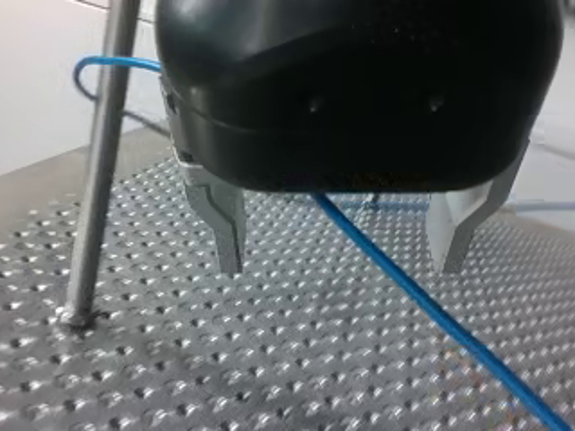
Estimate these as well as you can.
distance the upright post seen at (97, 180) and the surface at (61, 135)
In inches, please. Around 42.5 inches
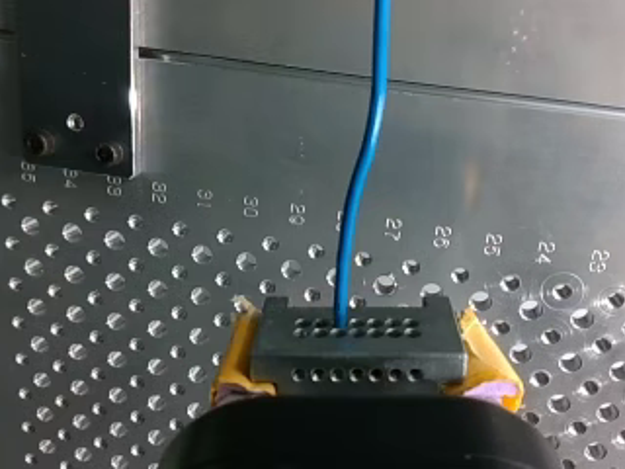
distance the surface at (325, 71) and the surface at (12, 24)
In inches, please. Around 5.0 inches
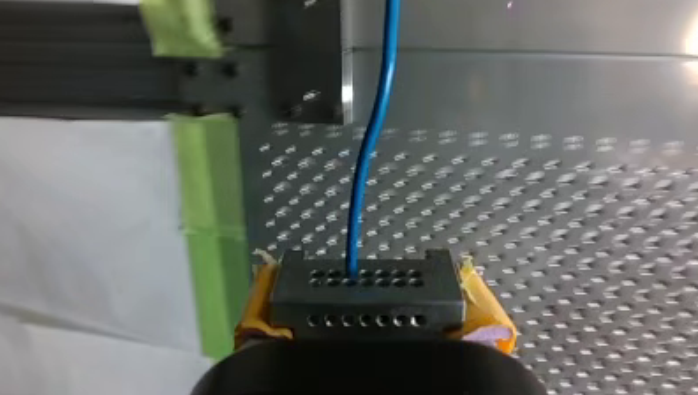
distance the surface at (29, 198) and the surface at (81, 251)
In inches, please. Around 2.4 inches
